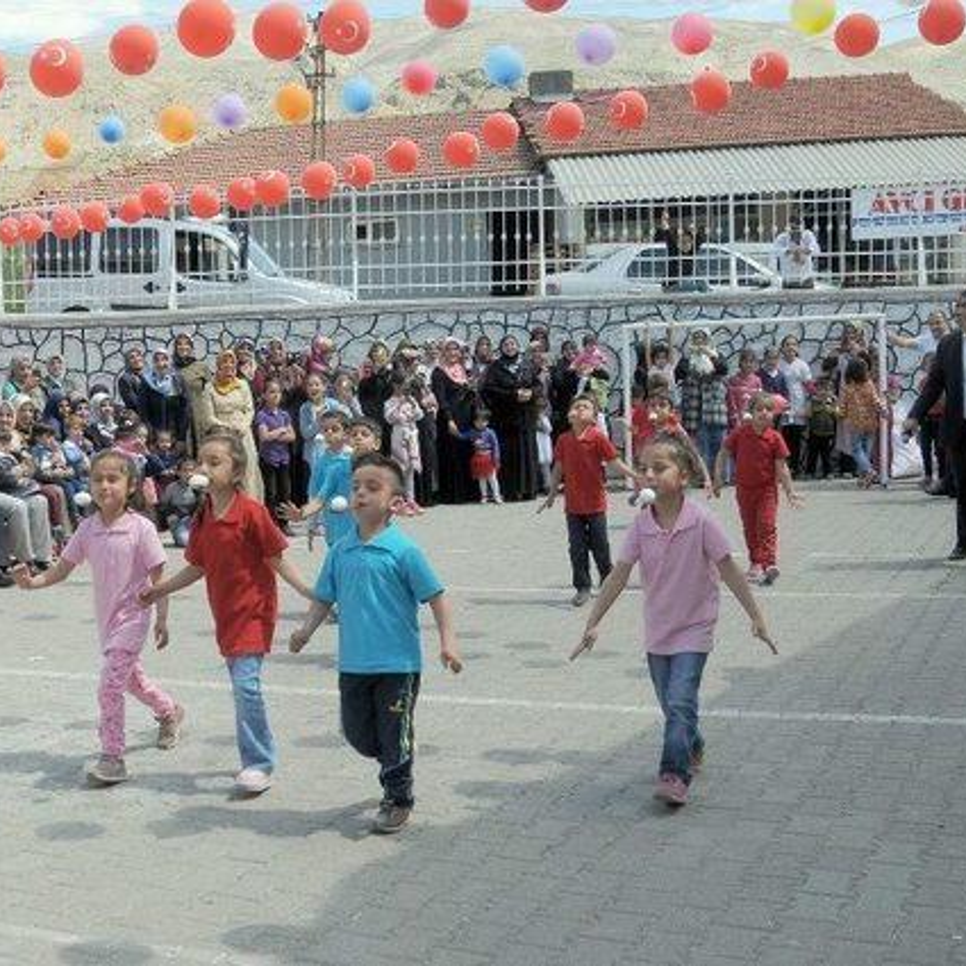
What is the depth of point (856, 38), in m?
12.20
